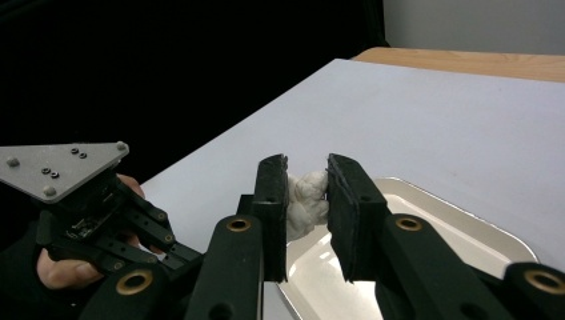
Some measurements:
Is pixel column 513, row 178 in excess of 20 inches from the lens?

no

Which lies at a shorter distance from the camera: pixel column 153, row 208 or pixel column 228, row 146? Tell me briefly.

Pixel column 153, row 208, it seems.

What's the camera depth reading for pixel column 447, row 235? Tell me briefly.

9.2 inches.

